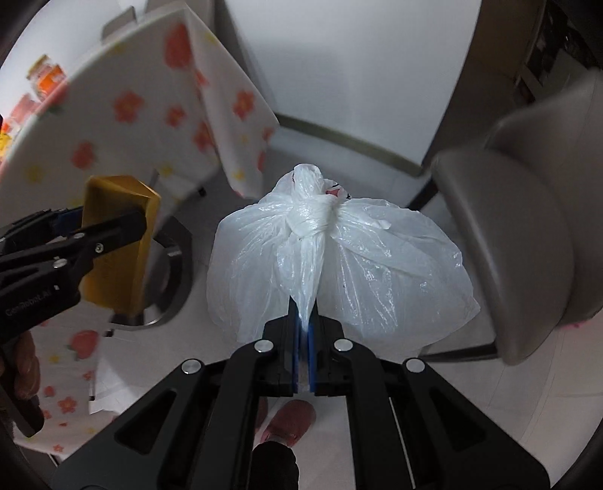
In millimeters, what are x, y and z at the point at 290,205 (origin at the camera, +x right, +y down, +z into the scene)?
(-6, -22, 139)

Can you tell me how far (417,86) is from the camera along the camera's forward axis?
0.541 m

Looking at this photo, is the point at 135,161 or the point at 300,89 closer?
the point at 135,161

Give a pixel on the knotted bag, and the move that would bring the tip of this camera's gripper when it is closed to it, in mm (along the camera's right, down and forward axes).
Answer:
(339, 256), offset (20, -29, -5)

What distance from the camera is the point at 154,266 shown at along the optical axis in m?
0.730

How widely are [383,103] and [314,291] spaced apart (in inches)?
31.93

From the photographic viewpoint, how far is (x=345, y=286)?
121 millimetres

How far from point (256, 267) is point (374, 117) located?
83.3 cm

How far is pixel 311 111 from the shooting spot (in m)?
0.867

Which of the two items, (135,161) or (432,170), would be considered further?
(432,170)

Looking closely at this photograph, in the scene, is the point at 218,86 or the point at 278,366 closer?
the point at 278,366

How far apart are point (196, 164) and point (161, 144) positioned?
0.082 meters

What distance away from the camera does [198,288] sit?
755 mm

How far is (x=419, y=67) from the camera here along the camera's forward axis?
47.6 centimetres

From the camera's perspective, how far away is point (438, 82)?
483 millimetres

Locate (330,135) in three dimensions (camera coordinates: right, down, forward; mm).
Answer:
(130, -469, 934)

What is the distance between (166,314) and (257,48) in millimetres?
1046

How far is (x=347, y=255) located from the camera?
0.124 meters

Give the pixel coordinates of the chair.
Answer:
[528, 234]
